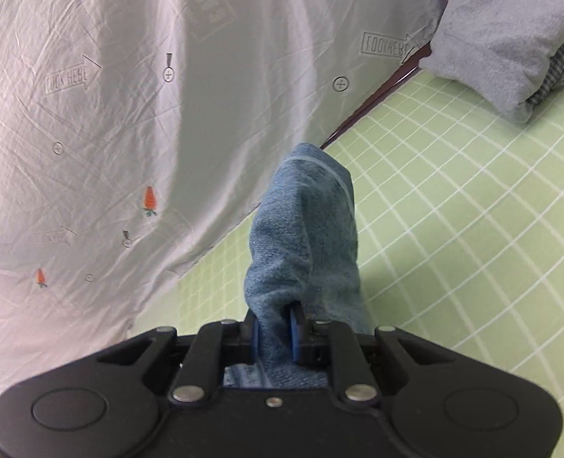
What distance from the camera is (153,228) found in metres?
0.61

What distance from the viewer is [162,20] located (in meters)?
0.36

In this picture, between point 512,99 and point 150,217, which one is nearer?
point 512,99

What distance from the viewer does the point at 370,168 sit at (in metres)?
0.41

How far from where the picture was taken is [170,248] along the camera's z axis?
0.65 m

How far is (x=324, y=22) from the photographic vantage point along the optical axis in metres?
0.38

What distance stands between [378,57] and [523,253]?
0.40m

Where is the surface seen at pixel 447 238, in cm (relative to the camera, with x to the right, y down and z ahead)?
(16.3, 0.9, 25.8)

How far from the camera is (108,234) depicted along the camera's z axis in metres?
0.60

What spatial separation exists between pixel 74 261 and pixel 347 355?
2.566 feet

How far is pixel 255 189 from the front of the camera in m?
0.58

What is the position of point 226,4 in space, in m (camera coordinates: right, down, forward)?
(-0.086, -0.357, 0.361)

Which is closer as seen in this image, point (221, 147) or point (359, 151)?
point (359, 151)

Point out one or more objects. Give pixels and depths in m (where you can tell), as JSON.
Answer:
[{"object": "crinkled white printed sheet", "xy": [93, 100], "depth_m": 0.423}, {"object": "grey garment", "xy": [508, 37]}, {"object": "jeans", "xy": [305, 238]}, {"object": "mat", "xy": [469, 238], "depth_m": 0.239}]

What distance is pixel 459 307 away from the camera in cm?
21.3

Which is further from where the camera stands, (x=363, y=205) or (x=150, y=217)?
(x=150, y=217)

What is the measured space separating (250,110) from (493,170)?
1.301 feet

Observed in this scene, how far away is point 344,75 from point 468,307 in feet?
1.33
